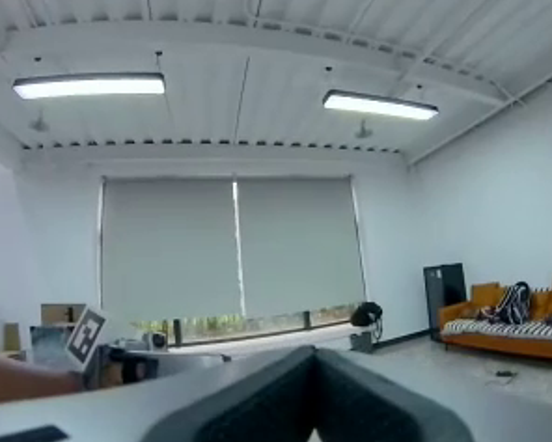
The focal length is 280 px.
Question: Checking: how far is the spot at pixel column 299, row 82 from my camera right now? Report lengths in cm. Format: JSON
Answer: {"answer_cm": 245.6}

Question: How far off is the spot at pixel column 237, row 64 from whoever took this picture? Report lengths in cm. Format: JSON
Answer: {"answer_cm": 218.2}

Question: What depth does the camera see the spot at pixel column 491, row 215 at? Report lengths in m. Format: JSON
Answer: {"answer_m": 2.763}

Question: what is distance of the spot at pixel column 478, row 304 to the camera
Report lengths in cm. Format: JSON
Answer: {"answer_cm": 279.0}

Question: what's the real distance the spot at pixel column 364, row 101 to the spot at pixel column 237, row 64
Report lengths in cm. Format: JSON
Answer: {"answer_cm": 111.3}

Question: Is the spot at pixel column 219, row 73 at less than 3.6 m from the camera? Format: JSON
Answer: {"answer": true}

